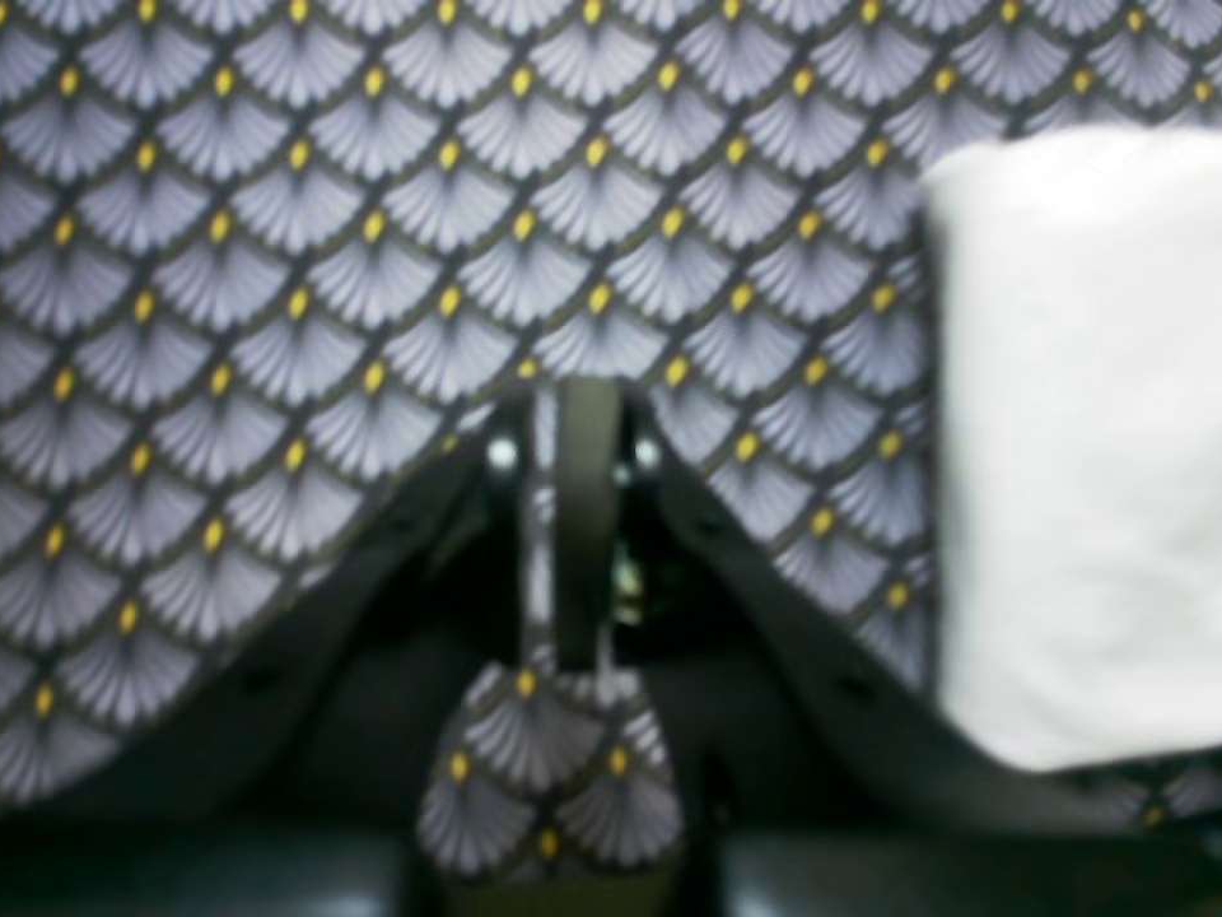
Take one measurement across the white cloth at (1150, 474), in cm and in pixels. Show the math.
Physical size ~ 13.9 cm
Opposite edges: (1139, 130), (1160, 753)
Size in pixels = sqrt((1160 - 1139)**2 + (753 - 130)**2) = 623 px
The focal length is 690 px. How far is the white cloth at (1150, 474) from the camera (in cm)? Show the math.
Distance from the camera = focal length * physical size / size in pixels = 690 * 13.9 / 623 = 15.4 cm
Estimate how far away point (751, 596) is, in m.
0.07
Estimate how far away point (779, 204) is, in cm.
18.0
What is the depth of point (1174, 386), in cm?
14.6
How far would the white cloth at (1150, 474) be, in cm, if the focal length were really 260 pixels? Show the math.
Distance from the camera = focal length * physical size / size in pixels = 260 * 13.9 / 623 = 5.8 cm
